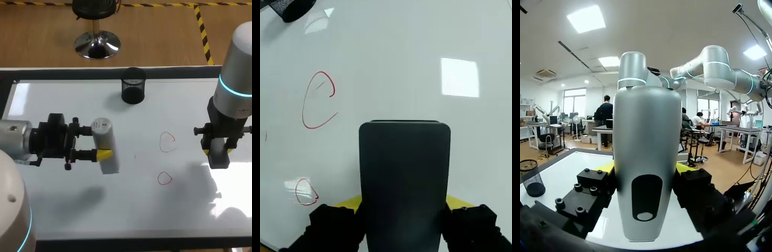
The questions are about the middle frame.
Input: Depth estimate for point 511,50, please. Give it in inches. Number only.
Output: 6.9
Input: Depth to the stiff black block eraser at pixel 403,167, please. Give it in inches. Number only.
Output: 3.3
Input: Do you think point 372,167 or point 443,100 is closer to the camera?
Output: point 372,167
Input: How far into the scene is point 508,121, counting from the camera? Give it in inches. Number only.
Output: 6.8
